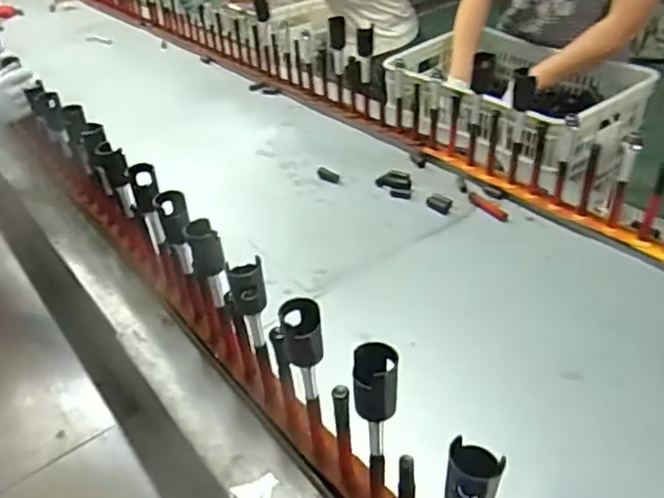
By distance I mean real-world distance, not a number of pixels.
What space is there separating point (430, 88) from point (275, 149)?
428 millimetres

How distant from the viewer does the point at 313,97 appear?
1.809m

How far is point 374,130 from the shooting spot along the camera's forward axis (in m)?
1.626

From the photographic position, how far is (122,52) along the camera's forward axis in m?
2.404

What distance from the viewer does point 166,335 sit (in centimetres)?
99.8

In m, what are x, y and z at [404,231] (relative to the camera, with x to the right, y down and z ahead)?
(0.148, -0.035, 1.271)

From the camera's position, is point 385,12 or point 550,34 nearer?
point 550,34

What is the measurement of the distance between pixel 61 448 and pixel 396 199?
2.732ft

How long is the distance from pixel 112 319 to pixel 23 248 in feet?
2.581

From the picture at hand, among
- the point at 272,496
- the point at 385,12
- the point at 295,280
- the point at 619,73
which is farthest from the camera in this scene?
the point at 385,12

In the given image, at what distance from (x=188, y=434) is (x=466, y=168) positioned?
904 millimetres

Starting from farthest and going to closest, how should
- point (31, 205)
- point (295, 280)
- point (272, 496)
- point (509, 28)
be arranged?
point (509, 28) > point (31, 205) > point (295, 280) > point (272, 496)

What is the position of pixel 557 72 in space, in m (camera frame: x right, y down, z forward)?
(0.622, -0.489, 1.747)

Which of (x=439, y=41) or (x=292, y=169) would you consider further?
(x=439, y=41)

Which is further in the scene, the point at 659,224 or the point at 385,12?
the point at 385,12

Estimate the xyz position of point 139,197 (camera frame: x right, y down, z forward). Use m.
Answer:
(-0.308, -0.082, 0.967)

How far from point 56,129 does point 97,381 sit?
535 mm

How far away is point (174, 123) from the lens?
178.4 cm

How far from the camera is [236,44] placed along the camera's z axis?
2.049 metres

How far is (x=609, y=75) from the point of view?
1.699m

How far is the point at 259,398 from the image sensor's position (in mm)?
861

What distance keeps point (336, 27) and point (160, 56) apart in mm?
1018

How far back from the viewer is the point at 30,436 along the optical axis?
1.101m
